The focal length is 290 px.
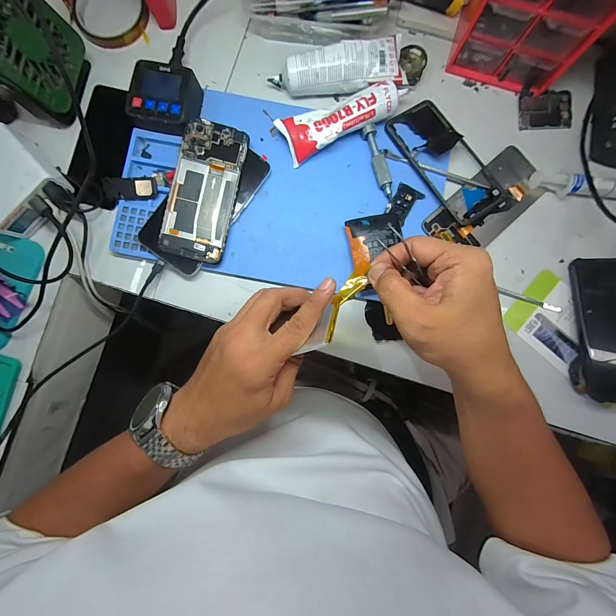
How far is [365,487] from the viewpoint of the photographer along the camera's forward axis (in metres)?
0.288

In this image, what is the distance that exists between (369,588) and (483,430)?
15.0cm

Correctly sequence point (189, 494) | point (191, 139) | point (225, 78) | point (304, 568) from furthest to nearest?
point (225, 78)
point (191, 139)
point (189, 494)
point (304, 568)

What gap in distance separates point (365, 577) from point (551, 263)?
39.1 centimetres

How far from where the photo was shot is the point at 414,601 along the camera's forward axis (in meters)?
0.178

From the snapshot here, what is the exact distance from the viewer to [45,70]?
0.320m

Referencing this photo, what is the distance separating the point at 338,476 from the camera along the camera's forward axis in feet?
0.921

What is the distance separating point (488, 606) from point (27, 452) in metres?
0.512

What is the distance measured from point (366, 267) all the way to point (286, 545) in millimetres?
208

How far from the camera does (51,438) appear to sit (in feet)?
1.320

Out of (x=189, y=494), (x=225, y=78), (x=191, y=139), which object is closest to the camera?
(x=189, y=494)

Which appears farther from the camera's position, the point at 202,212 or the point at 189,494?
the point at 202,212

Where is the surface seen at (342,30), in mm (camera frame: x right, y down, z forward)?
(44, -352, 365)

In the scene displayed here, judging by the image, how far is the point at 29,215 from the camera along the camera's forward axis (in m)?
0.343

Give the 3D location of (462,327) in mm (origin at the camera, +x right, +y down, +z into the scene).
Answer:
(104, 13, 193)

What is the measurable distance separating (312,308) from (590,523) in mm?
320

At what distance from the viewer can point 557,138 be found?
14.55 inches

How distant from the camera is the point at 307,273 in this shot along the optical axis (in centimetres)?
34.7

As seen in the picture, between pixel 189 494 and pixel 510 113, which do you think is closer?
pixel 189 494

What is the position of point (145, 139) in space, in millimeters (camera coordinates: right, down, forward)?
(-199, -206, 351)

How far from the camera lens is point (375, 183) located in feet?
1.153

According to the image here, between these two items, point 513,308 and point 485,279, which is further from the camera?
point 513,308

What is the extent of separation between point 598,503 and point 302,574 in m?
1.549
